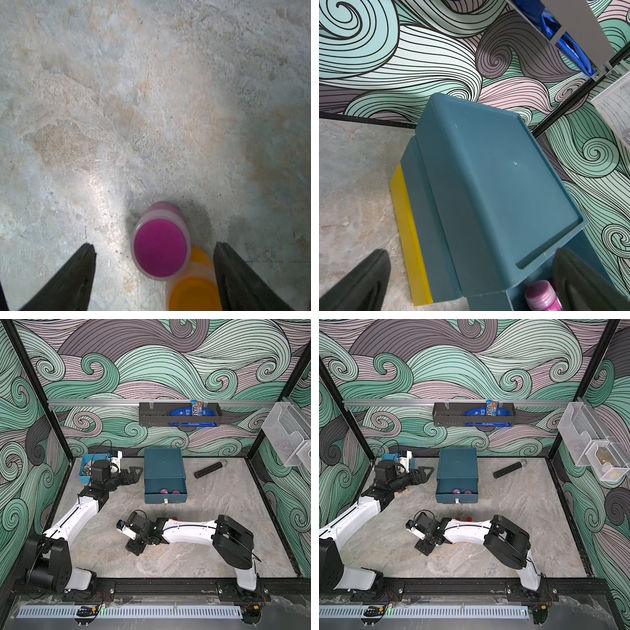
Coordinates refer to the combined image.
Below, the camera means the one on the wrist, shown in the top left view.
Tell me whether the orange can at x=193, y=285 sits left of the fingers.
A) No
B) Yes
A
